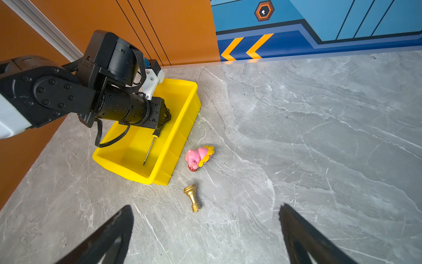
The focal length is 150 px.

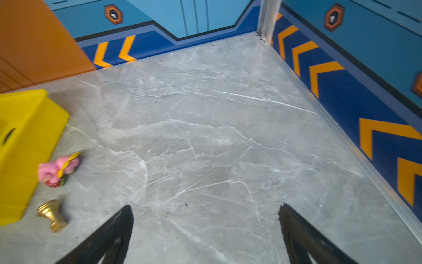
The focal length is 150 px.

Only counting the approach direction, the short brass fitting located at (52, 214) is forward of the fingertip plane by 3.8 inches.
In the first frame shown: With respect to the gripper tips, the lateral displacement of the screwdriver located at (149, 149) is 5.6 inches left.
